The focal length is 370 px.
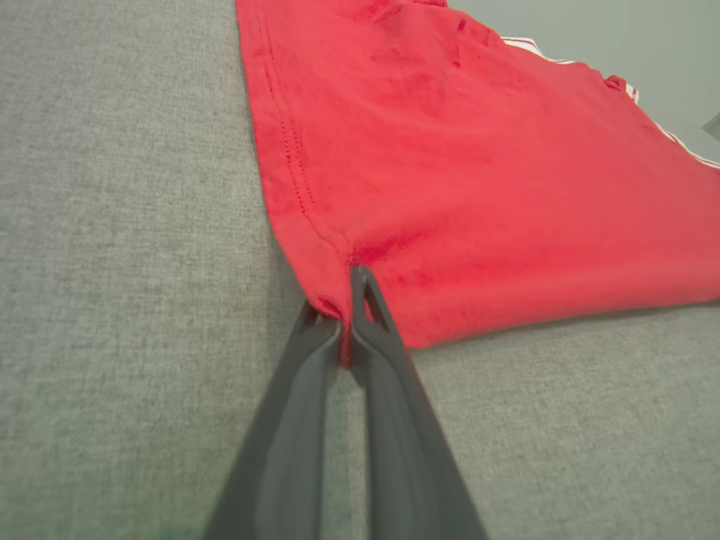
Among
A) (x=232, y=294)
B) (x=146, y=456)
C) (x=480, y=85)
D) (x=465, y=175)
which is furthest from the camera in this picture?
(x=480, y=85)

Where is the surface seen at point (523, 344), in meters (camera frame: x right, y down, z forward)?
(0.062, 0.028, 0.145)

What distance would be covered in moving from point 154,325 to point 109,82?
0.107 m

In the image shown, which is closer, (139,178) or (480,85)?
(139,178)

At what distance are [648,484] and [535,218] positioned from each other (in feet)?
0.361

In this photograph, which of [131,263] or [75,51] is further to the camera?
[75,51]

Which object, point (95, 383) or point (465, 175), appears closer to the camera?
point (95, 383)

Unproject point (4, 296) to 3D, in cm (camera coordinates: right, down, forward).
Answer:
(-9.3, 0.7, 8.7)

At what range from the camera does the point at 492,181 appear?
0.582 feet

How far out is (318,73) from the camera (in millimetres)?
170

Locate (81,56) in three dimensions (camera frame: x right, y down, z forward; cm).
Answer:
(-11.5, -8.8, 13.7)

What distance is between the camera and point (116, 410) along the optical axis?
0.284 feet

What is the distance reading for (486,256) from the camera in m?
0.151

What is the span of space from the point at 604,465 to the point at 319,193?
0.142 meters

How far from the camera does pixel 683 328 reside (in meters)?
0.190

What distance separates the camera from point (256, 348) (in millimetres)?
107

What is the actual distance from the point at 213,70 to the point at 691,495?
0.870ft

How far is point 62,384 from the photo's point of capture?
8.4 cm

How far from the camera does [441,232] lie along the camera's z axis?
149 mm

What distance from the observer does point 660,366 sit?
16.9 centimetres

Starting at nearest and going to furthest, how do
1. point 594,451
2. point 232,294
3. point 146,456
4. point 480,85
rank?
point 146,456 < point 232,294 < point 594,451 < point 480,85

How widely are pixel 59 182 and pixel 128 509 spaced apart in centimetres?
9.7

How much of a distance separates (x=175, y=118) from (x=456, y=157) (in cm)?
12.6
